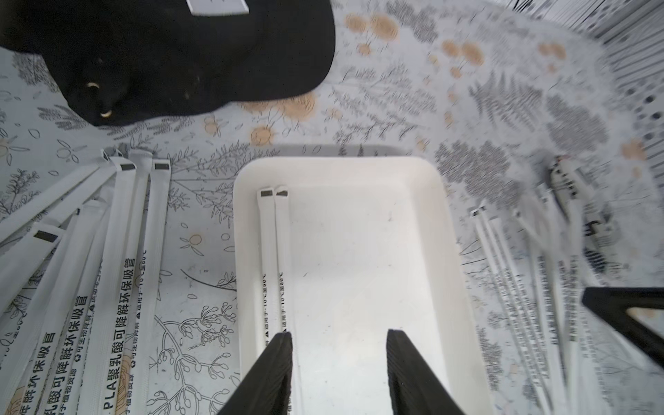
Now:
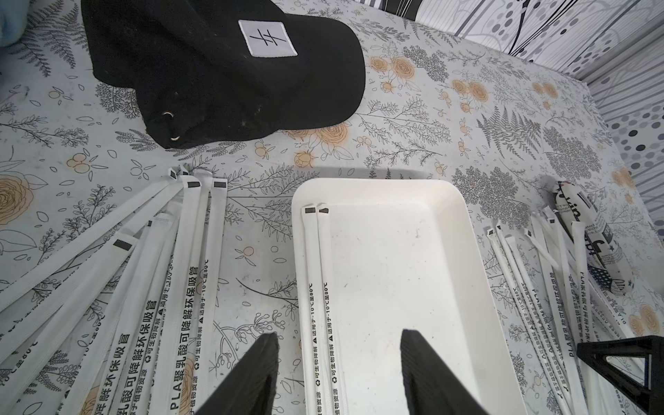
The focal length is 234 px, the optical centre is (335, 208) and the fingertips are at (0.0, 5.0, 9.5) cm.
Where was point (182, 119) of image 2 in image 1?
[107, 91]
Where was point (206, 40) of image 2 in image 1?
out of view
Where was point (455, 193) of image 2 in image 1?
[433, 172]
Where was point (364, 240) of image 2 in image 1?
[329, 225]
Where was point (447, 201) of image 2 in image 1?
[423, 181]
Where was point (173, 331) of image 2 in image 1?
[106, 327]
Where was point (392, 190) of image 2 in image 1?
[361, 169]
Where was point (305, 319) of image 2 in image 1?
[257, 311]
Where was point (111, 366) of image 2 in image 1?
[35, 367]
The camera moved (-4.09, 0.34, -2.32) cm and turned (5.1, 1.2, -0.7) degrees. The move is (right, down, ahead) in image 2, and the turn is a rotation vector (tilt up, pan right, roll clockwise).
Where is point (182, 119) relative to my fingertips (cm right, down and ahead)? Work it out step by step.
In image 1: (107, 91)
Lens distortion: small
With the camera's turn undone = (107, 91) rotated by (-5.1, -1.2, 0.7) degrees = (108, 111)
Disparity in x = 108 - 182 = -74 px
Pixels from centre = 108 - 335 = -227 px
Depth = (focal length * move right - pixels from centre * move ahead) / disparity = (234 * (-4.09) - (-227) * (-2.32)) / (-74) = (-957.06 - 526.64) / (-74) = -1483.7 / (-74) = 20.1 cm
Right of the camera ≈ -13.2 cm
Down from the camera ≈ -7.2 cm
Offset = (right, down, depth) - fingertips = (-13.2, -7.2, 20.1) - (0.0, 5.0, 9.5) = (-13.2, -12.2, 10.6) cm
Between the fingers? no
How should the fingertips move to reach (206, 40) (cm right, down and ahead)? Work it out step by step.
In image 1: out of view, so can't triangulate
Depth ≈ 17.0 cm
Right of the camera ≈ -9.4 cm
Down from the camera ≈ -11.5 cm
Offset = (right, down, depth) - fingertips = (-9.4, -11.5, 17.0) - (0.0, 5.0, 9.5) = (-9.4, -16.5, 7.5) cm
Between the fingers? no
